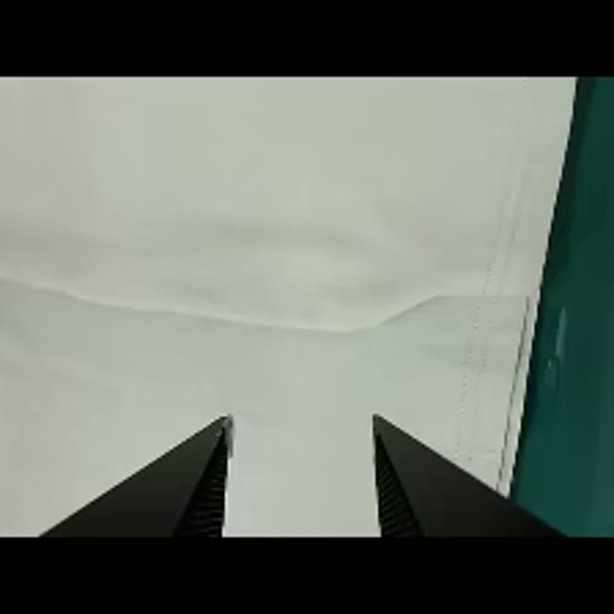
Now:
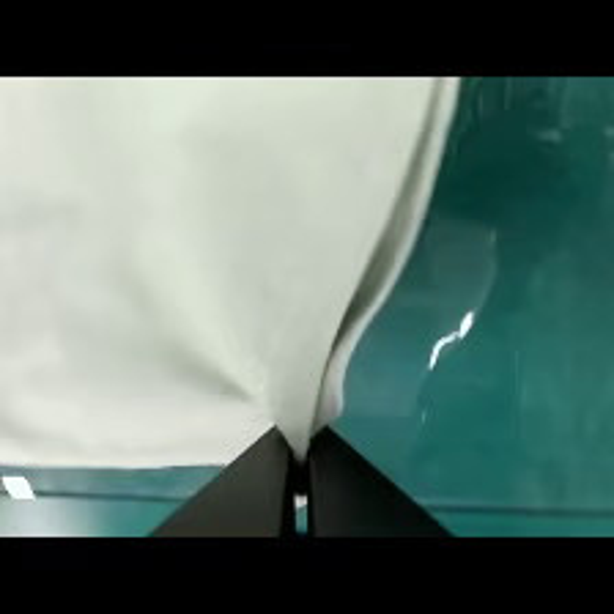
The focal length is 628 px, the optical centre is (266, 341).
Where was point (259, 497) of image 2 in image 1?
on the gripper
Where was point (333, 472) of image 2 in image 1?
on the gripper
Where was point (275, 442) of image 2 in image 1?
on the gripper
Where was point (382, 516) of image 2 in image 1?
on the gripper
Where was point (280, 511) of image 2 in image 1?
on the gripper
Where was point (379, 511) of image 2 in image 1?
on the gripper
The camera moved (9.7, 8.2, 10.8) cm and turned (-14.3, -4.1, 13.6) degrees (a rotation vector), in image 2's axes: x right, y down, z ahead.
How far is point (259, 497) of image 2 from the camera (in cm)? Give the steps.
Match in image 1: it moves with the camera, so can't triangulate
Estimated depth ≈ 11.8 cm
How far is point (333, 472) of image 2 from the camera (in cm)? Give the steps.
Match in image 1: it moves with the camera, so can't triangulate
Estimated depth ≈ 12.8 cm
